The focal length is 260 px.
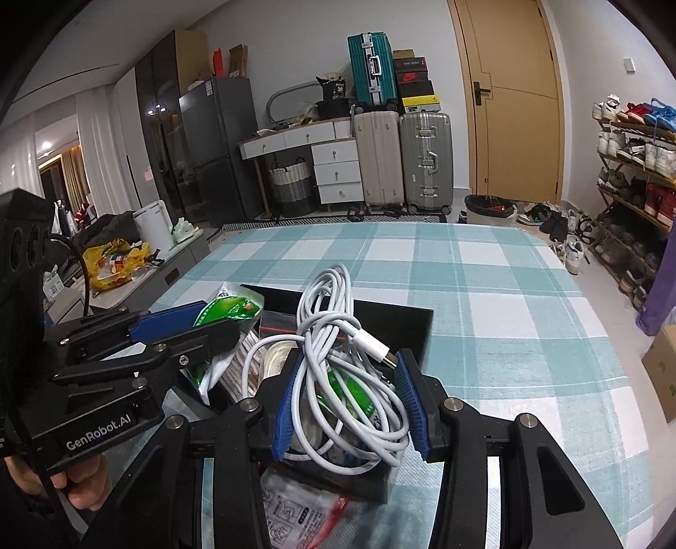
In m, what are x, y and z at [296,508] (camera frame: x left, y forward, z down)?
(0.032, 0.111, 0.128)

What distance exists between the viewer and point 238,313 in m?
0.141

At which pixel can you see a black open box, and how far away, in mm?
[393, 325], 183 mm

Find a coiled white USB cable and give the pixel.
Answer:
(334,330)

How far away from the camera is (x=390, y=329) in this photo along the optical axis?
185 millimetres

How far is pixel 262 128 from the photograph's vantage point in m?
2.012

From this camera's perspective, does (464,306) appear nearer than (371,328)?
No

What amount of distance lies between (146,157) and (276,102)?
5.531 ft

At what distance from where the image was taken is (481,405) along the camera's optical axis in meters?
0.177

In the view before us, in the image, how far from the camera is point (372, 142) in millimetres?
1554

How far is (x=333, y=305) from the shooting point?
12.9 cm

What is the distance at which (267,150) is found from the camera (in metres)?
1.748

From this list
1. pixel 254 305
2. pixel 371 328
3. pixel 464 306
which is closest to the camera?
pixel 254 305

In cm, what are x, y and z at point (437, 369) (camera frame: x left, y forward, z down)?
(-7.8, 21.6, 6.9)

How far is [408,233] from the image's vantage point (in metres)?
0.459

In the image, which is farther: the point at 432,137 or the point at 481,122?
the point at 481,122

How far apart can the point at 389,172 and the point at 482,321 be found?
1653 millimetres

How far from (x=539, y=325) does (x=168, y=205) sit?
334.2 cm

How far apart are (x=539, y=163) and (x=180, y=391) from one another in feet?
8.503
